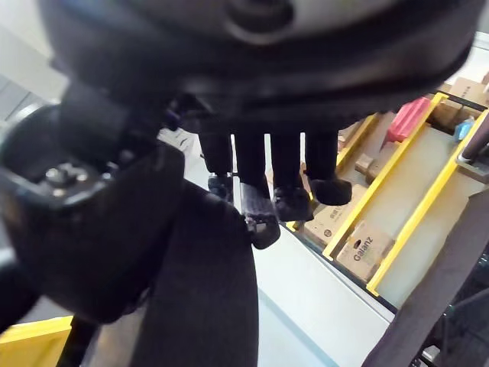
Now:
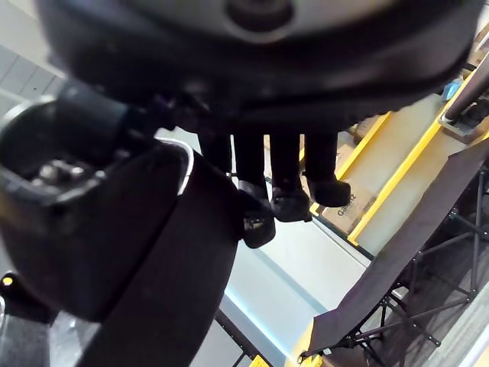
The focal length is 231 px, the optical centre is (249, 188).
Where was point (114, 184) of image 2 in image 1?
on the gripper
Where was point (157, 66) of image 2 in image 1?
on the gripper
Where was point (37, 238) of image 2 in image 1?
on the gripper
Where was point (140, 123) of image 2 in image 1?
on the gripper
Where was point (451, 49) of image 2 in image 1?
on the gripper
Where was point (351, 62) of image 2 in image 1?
on the gripper
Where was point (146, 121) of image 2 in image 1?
on the gripper
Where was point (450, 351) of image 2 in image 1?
out of view
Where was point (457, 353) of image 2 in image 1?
out of view
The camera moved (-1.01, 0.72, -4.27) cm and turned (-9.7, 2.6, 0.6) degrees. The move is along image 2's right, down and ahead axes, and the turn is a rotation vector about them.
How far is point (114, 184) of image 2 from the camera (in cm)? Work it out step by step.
Same point in image 1: it moves with the camera, so can't triangulate
Estimated depth ≈ 5.4 cm
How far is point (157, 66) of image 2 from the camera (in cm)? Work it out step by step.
Same point in image 1: it moves with the camera, so can't triangulate
Estimated depth ≈ 5.0 cm
